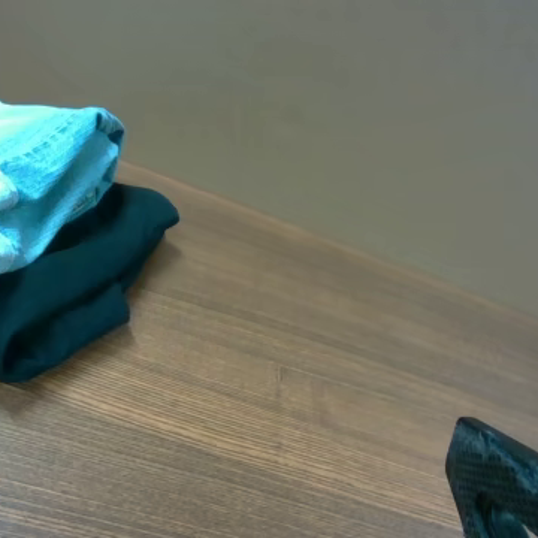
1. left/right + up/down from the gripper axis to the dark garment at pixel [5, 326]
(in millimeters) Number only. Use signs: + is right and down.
[-117, 73]
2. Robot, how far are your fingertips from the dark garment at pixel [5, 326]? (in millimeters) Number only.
208
